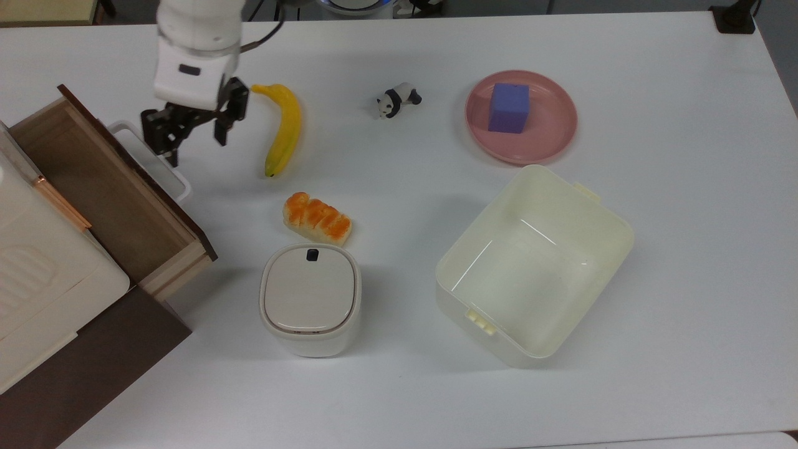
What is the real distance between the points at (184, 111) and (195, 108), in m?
0.028
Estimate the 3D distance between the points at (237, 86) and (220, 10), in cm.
18.7
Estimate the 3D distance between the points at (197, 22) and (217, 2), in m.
0.033
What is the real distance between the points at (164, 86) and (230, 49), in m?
0.082
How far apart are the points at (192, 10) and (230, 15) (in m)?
0.038
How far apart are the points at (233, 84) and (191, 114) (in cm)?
7.4
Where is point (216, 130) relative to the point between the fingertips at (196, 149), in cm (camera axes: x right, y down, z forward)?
2.5, -2.9, 0.9
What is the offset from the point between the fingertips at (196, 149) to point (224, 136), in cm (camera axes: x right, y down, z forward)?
3.8, -1.9, 0.6
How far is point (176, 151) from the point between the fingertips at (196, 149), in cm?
5.0
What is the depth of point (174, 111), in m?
0.671
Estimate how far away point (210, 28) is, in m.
0.567
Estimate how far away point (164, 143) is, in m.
0.708
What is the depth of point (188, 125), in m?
0.694
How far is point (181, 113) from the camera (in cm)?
68.0
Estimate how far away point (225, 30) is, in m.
0.579
